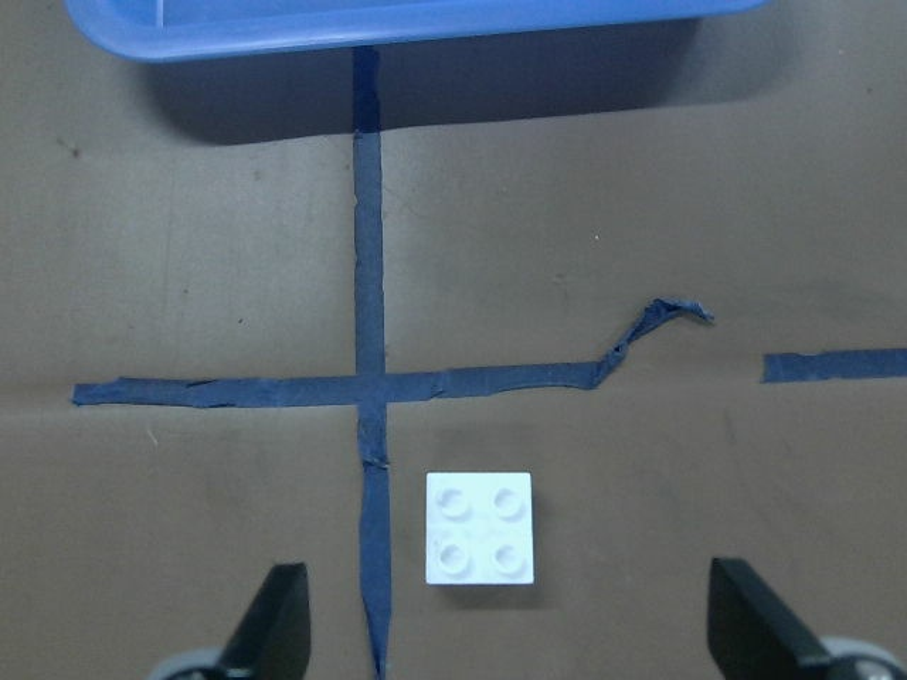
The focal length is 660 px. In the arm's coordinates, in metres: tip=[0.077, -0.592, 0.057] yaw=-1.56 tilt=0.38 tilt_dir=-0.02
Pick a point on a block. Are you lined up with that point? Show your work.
Block: at (476, 510)
Spot straight below the gripper: (496, 567)
Offset right in the image ≈ -0.006 m
Offset up in the image ≈ 0.017 m
Image right, in the arm's axes = (cos(yaw), sin(yaw)) = (cos(-1.56), sin(-1.56)) = (0.011, -1.000)
Image up, in the arm's axes = (-sin(yaw), cos(yaw)) = (1.000, 0.011)
Move = offset right · image right + offset up · image up = -0.006 · (0.011, -1.000) + 0.017 · (1.000, 0.011) = (0.017, 0.006) m
Goal = tip + move = (0.077, -0.592) + (0.017, 0.006) = (0.094, -0.586) m
Length of the move = √(0.017² + 0.006²) = 0.018 m
Lined up (within 0.02 m)? 0.018 < 0.02, so yes
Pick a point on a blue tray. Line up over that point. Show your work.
Blue tray: at (139, 29)
Spot straight below the gripper: (496, 567)
Offset right in the image ≈ -0.115 m
Offset up in the image ≈ 0.174 m
Image right, in the arm's axes = (cos(yaw), sin(yaw)) = (cos(-1.56), sin(-1.56)) = (0.011, -1.000)
Image up, in the arm's axes = (-sin(yaw), cos(yaw)) = (1.000, 0.011)
Move = offset right · image right + offset up · image up = -0.115 · (0.011, -1.000) + 0.174 · (1.000, 0.011) = (0.173, 0.117) m
Goal = tip + move = (0.077, -0.592) + (0.173, 0.117) = (0.250, -0.475) m
Length of the move = √(0.173² + 0.117²) = 0.209 m
Lined up before the move (within 0.02 m)? 0.209 ≥ 0.02, so no
